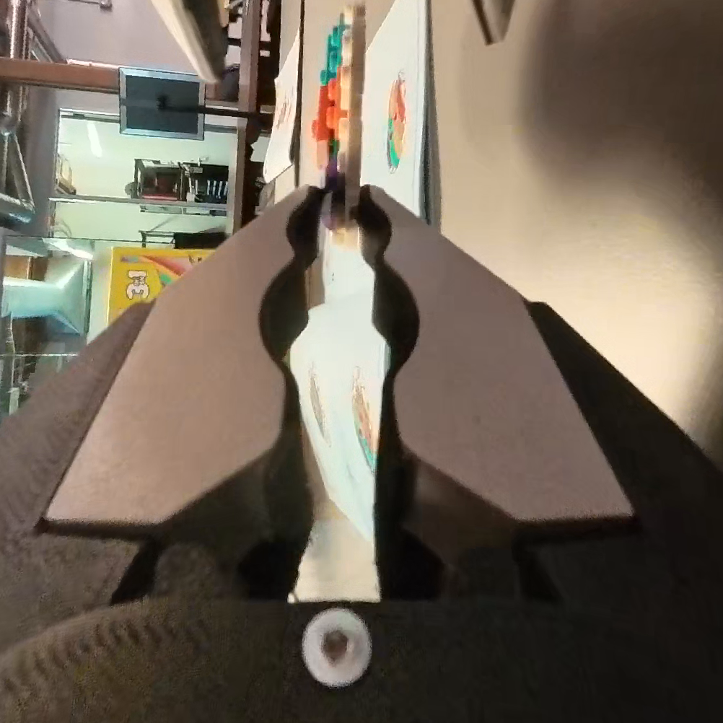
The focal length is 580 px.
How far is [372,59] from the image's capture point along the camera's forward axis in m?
0.271

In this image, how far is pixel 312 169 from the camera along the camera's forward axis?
429 millimetres

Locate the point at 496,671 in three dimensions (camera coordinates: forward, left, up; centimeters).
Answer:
(5.5, -1.1, -2.5)

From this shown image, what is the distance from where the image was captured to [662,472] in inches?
2.93

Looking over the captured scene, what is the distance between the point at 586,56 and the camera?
0.120 m

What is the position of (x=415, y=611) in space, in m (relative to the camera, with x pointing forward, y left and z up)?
(0.059, -0.005, -0.021)

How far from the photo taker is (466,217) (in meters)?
0.181

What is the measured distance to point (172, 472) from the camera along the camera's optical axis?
7.2cm

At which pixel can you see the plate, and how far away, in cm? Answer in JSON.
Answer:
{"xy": [355, 83], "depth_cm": 11.5}

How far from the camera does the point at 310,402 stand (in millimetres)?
331

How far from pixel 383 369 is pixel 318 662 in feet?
0.495

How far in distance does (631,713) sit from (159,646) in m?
0.039

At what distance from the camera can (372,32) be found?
275mm
